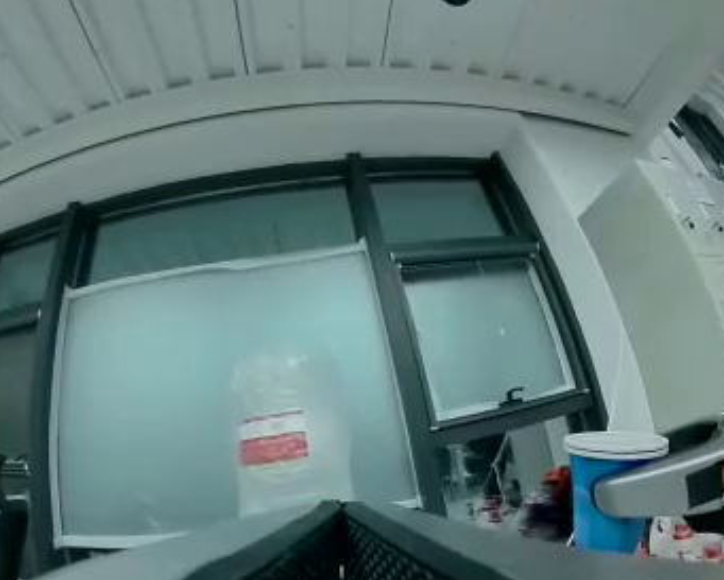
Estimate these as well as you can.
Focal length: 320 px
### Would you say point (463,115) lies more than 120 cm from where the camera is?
yes

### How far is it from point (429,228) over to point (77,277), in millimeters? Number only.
1961

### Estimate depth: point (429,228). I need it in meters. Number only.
1.816

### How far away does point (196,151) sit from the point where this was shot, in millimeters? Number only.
1521

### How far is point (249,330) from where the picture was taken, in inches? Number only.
52.5

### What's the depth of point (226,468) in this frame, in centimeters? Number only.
105.8

